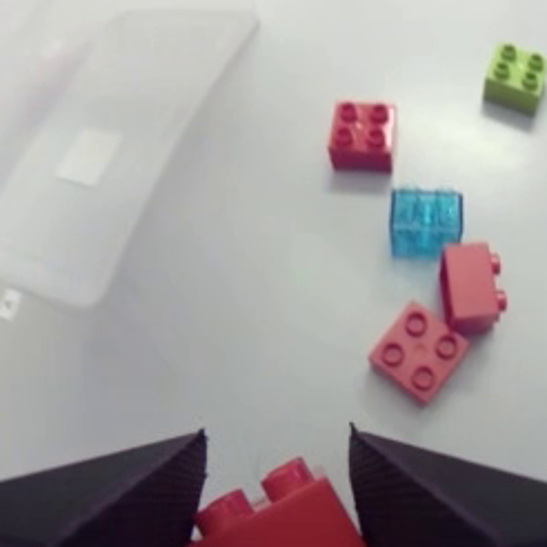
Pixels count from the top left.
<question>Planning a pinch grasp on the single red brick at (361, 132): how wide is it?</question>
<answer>About 3.1 cm, judging by the image.</answer>
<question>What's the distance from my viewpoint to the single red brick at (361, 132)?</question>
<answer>Estimated at 23.5 cm.</answer>
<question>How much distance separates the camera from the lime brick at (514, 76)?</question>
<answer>Around 22.5 cm.</answer>
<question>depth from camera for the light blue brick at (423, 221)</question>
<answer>Somewhere near 20.3 cm.</answer>
